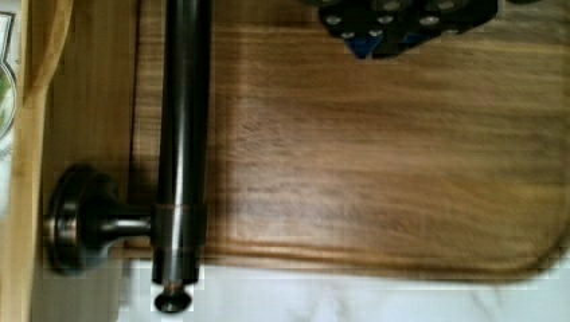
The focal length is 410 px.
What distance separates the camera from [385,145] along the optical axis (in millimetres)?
261

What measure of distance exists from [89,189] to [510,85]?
247mm

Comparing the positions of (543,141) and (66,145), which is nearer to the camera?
(66,145)

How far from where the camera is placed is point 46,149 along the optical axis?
17.0cm

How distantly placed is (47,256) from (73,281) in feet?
0.099

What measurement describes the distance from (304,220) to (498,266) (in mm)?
122

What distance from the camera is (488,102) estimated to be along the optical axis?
0.261m

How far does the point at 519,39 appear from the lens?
0.860 feet

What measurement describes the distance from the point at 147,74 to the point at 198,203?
0.375 ft

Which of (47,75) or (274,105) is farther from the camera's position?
(274,105)

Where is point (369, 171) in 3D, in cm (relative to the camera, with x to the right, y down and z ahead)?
(4.9, 0.9, 26.0)

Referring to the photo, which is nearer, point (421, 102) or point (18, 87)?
point (18, 87)

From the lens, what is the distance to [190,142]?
19.5 centimetres

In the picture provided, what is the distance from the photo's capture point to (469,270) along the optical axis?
0.257m

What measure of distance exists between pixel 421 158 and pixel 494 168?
0.147ft

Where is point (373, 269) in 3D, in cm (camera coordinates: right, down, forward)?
(5.1, 7.0, 25.8)

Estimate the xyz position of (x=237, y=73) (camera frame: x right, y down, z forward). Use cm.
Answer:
(-3.5, -5.4, 26.7)

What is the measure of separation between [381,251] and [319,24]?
0.149 metres

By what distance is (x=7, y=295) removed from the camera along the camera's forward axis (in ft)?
0.533

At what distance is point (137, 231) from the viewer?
0.191 m

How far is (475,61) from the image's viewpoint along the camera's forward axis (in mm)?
262
